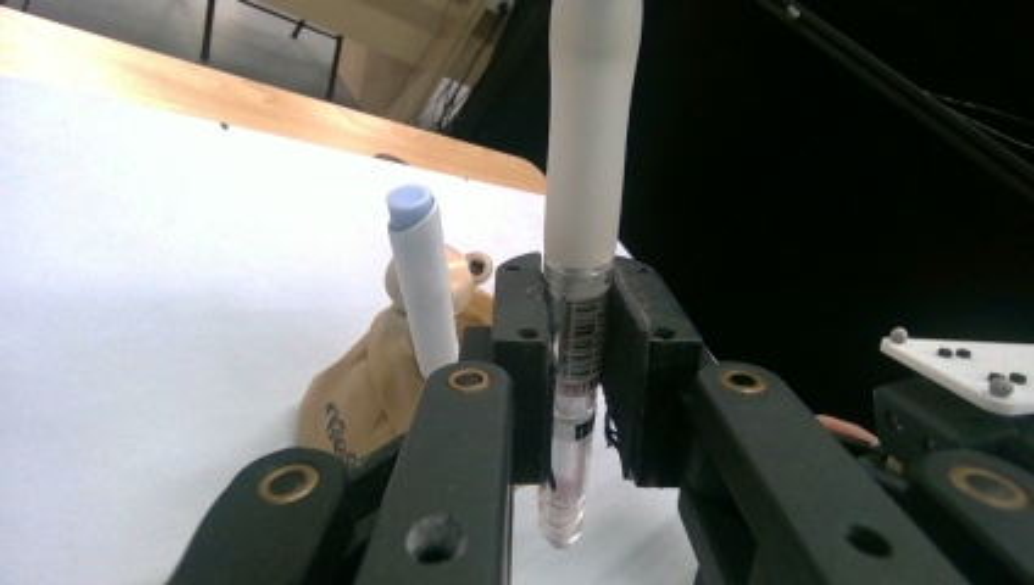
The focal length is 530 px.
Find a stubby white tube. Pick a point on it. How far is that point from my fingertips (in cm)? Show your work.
Where the fingertips would meet: at (564, 302), depth ≈ 11.2 cm
Stubby white tube: at (415, 225), depth ≈ 11.9 cm
Forward = object depth − fingertip depth = 11.9 − 11.2 = 0.7 cm
Right of the fingertips ≈ -3.3 cm
Down from the fingertips ≈ -1.7 cm
Total distance = √(forward² + right² + down²) = √(0.7² + (-3.3)² + (-1.7)²) = 3.8 cm
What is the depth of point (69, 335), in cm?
18.1
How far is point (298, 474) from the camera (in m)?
0.06
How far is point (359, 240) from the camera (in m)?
0.32
